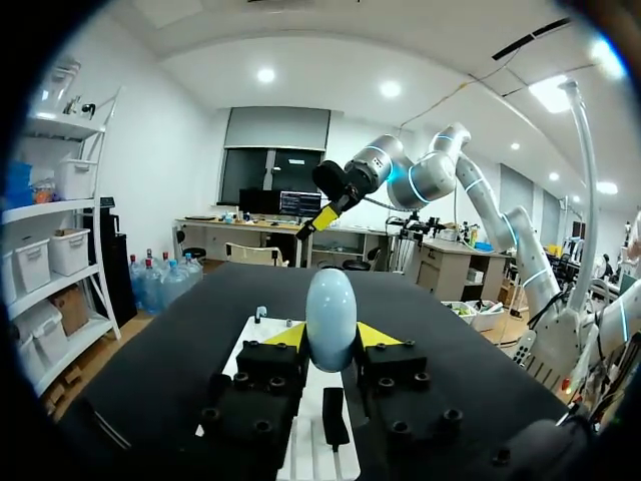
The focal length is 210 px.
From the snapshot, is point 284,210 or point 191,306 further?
point 284,210

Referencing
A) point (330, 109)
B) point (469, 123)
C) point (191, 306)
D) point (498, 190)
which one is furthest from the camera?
point (498, 190)

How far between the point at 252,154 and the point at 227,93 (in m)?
1.069

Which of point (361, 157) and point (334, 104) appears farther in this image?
point (334, 104)

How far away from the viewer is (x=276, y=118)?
2.717 metres

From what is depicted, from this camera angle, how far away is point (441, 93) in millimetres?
1703

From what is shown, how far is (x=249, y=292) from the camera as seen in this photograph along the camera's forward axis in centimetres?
49.7

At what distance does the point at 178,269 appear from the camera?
1426 millimetres

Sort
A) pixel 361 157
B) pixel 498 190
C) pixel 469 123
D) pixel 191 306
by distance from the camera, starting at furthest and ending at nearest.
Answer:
pixel 498 190
pixel 469 123
pixel 361 157
pixel 191 306

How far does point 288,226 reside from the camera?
2.360m

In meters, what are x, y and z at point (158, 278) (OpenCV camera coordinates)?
(-1.364, 0.265, 1.251)

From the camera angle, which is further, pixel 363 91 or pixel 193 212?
pixel 193 212

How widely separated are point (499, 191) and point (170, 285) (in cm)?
489.7

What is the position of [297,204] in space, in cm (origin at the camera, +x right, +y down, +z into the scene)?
(-42.2, -51.6, 268.4)

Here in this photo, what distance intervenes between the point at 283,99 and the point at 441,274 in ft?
9.544

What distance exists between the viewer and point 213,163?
8.922 feet

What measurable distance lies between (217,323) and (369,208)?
2.777m

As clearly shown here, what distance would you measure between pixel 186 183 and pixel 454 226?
356.9cm

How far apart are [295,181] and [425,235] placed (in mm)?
1940

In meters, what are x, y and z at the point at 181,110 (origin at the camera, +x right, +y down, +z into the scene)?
(-1.845, -1.662, 1.725)

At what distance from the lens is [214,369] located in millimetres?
220

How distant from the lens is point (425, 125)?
8.524 feet

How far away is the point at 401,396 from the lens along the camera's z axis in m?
0.063
